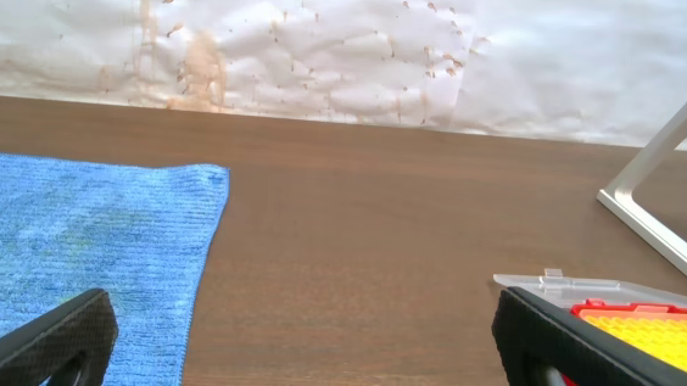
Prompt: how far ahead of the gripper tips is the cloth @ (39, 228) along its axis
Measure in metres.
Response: 0.206 m

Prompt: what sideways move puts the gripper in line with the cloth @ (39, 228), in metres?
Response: left 0.245 m

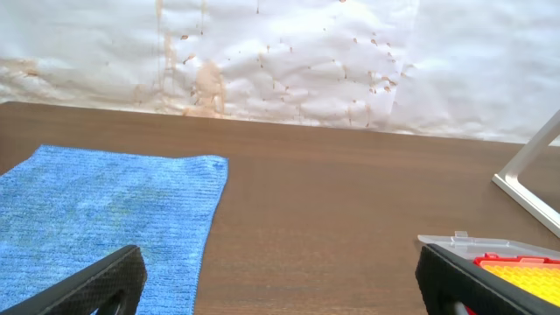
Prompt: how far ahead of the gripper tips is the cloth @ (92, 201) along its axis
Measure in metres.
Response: 0.206 m

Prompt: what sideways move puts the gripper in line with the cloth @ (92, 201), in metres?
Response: left 0.242 m

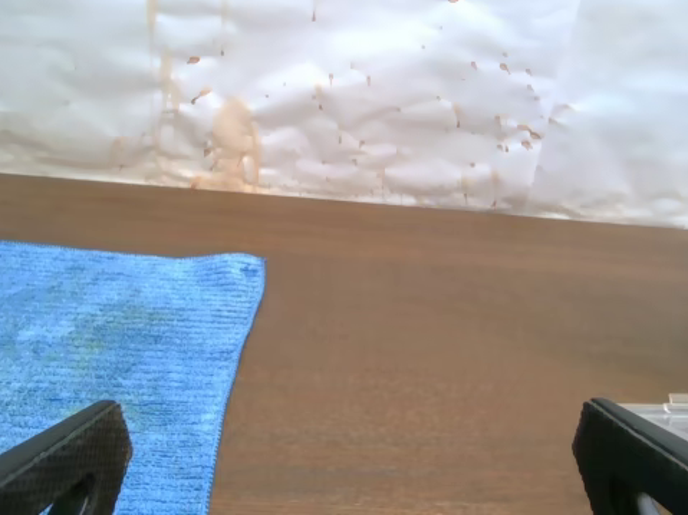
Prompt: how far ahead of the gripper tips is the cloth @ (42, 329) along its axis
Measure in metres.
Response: 0.206 m

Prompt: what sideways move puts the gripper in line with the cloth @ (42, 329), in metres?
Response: left 0.243 m

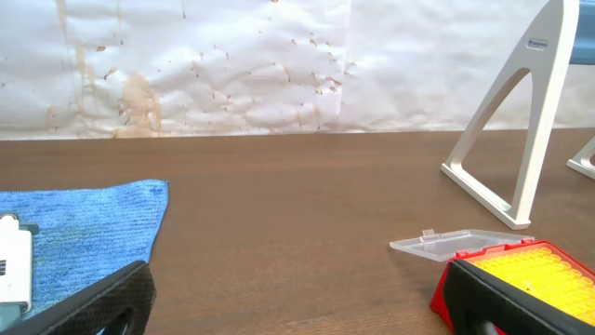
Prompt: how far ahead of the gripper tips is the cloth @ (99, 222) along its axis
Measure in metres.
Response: 0.207 m

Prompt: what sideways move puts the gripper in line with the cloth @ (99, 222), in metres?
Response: left 0.245 m

